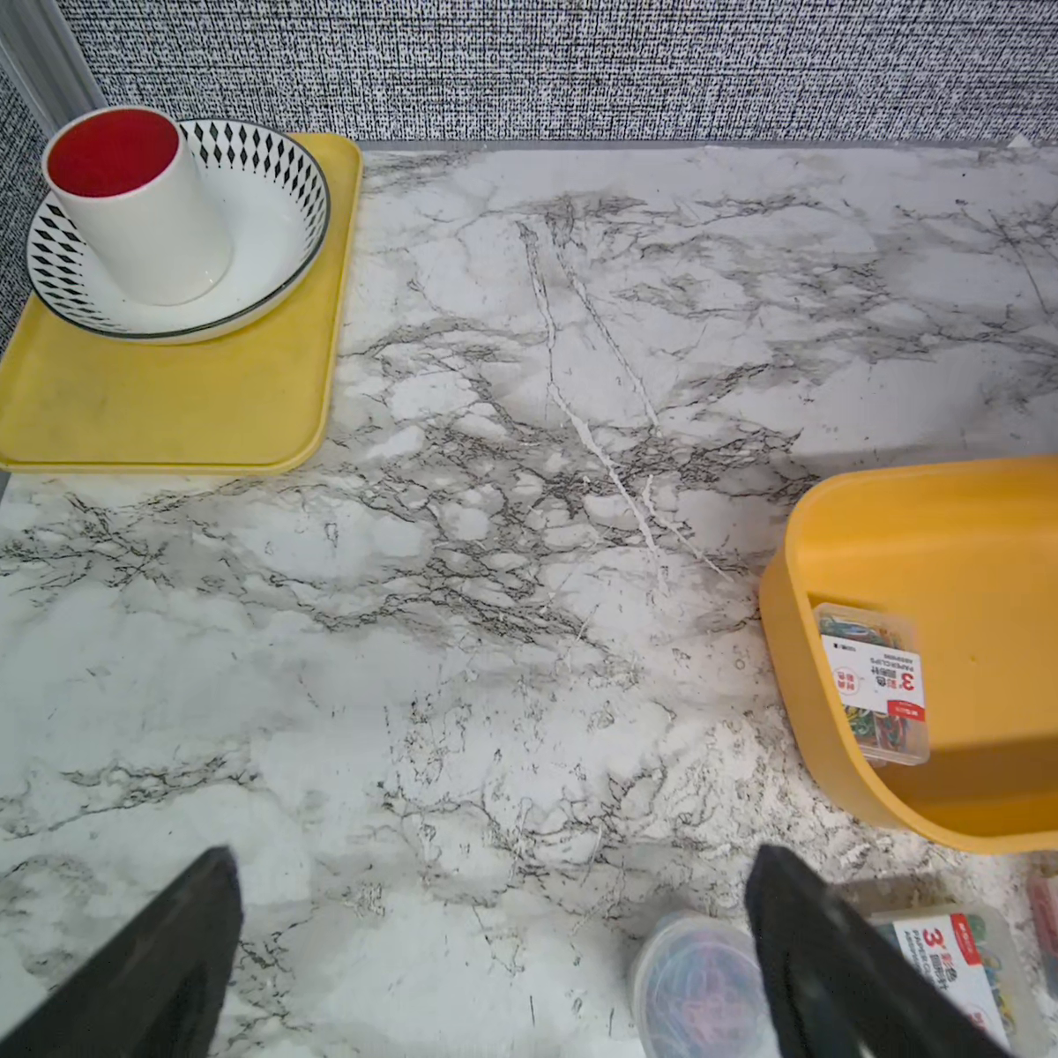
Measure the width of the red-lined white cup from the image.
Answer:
3.1 in.
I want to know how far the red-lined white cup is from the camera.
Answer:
14.5 in.
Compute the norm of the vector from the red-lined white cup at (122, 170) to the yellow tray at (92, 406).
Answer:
5.4 in.
